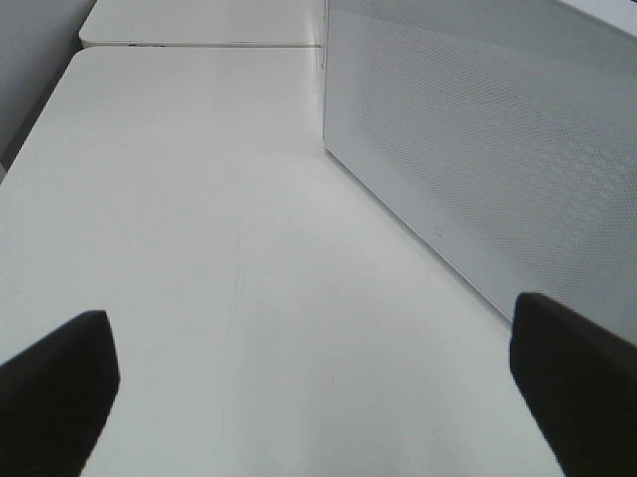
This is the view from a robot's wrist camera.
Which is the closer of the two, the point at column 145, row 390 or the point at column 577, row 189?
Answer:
the point at column 577, row 189
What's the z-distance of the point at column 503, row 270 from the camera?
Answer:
roughly 376 mm
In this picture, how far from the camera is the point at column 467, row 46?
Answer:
roughly 317 mm
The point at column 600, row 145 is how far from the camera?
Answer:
roughly 265 mm
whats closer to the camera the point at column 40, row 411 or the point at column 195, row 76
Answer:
the point at column 40, row 411
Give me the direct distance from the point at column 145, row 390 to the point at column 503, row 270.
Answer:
roughly 280 mm
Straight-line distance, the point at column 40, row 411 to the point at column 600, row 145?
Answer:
roughly 277 mm
